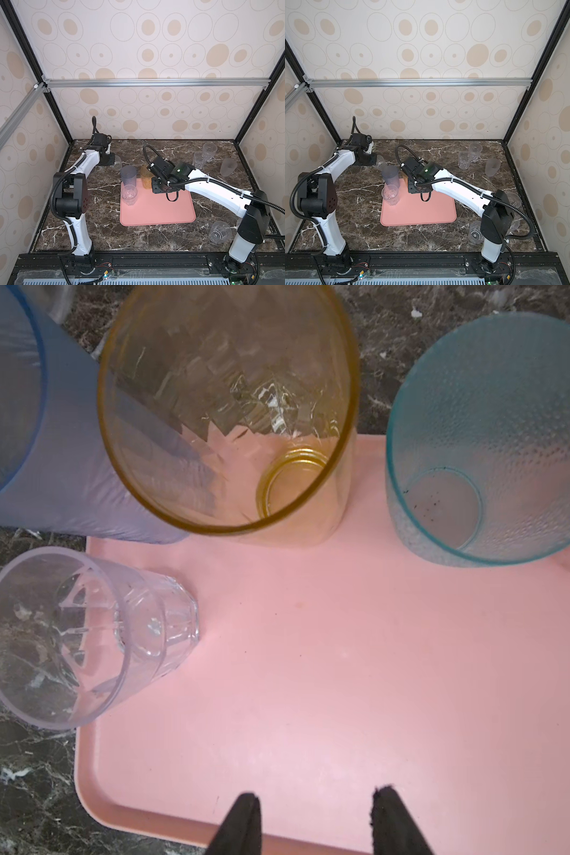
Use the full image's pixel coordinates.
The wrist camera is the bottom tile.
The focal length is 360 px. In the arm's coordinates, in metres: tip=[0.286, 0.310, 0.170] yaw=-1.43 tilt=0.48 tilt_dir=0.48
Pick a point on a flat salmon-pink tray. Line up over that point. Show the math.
Flat salmon-pink tray: at (416, 708)
Spot straight below the gripper: (353, 680)
Gap right in the image ≈ 0.041 m
Gap up in the image ≈ -0.017 m
Image right, in the arm's axes = (cos(yaw), sin(yaw)) = (cos(-1.43), sin(-1.43)) = (0.140, -0.990)
Image up, in the arm's axes = (-sin(yaw), cos(yaw)) = (0.990, 0.140)
Move = gap right × image right + gap up × image up = 0.041 × (0.140, -0.990) + (-0.017) × (0.990, 0.140) = (-0.011, -0.043) m
Goal = tip + move = (0.286, 0.310) + (-0.011, -0.043) = (0.275, 0.267) m
Distance to move = √((-0.011)² + (-0.043)²) = 0.044 m
Already lined up (within 0.02 m)? 0.044 ≥ 0.02, so no
